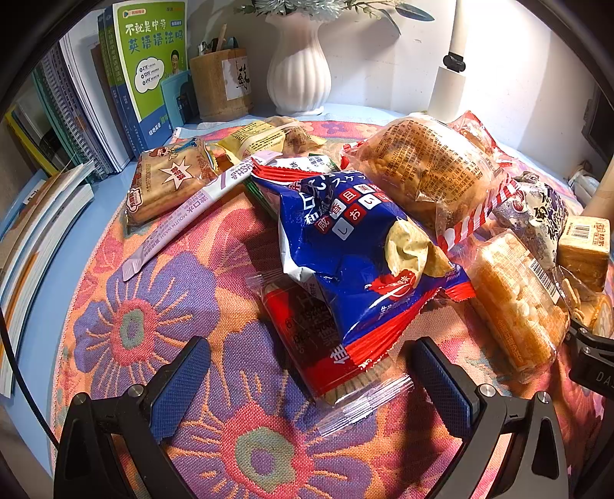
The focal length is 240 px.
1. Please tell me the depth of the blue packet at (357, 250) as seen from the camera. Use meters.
Roughly 0.09 m.
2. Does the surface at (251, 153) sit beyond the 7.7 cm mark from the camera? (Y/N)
Y.
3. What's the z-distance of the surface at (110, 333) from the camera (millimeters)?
That's 102 mm.
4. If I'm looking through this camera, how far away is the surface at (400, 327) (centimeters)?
About 7 cm from the camera.
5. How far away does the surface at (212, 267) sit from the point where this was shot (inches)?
Roughly 5 in.
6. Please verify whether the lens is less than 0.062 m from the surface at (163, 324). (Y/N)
N.
